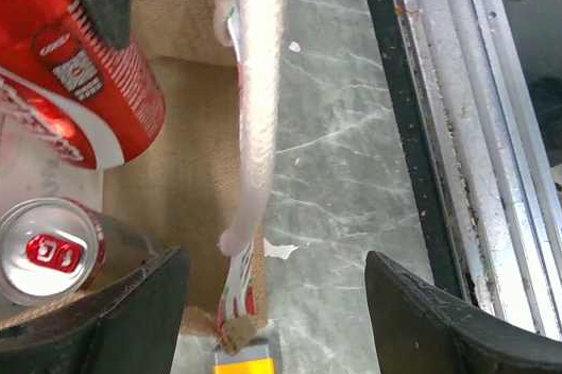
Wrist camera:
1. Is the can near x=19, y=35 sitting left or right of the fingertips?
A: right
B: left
B: left
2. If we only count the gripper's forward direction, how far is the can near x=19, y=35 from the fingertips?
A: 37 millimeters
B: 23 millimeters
A: 37 millimeters
